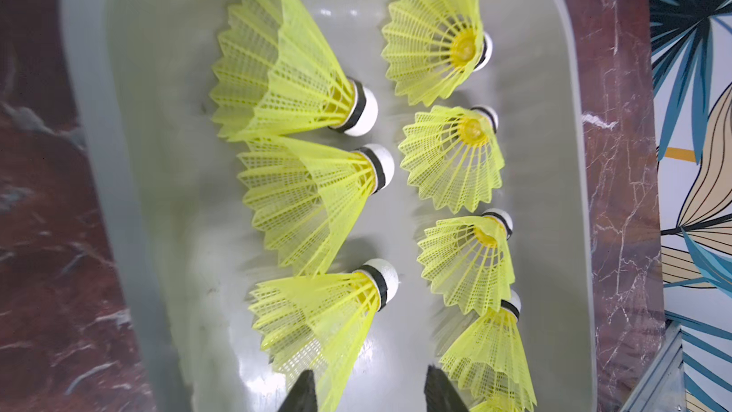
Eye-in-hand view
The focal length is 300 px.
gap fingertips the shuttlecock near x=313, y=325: 37 mm
